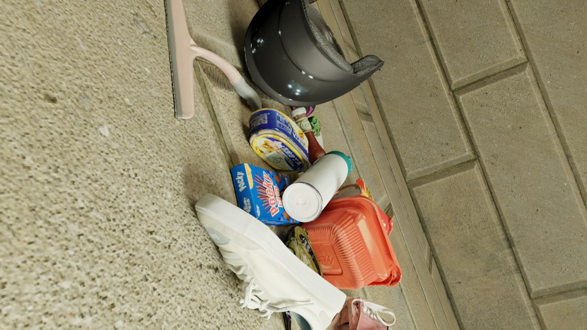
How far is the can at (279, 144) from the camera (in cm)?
73.1
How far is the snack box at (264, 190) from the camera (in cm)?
66.4
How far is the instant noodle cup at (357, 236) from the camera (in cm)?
72.6
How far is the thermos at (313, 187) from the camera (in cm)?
75.6
